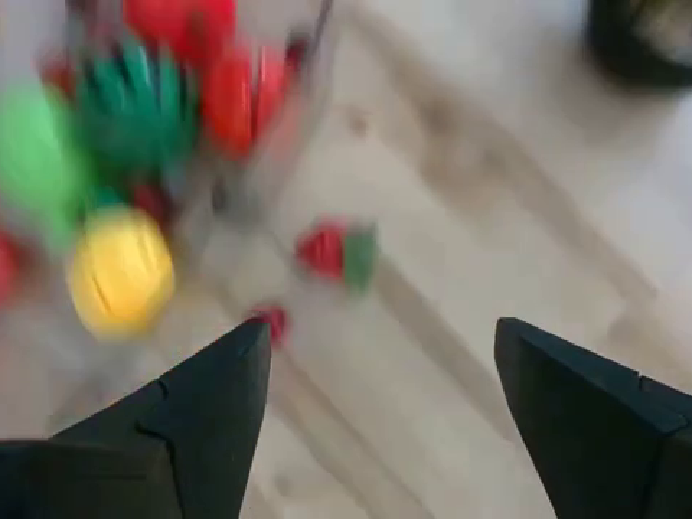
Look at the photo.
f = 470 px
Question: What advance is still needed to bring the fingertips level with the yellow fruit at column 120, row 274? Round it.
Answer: I'd say 10 centimeters.

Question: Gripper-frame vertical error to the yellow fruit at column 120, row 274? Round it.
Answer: The gripper should go 3 centimeters down.

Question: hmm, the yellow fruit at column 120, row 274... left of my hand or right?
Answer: Left, judging by the image.

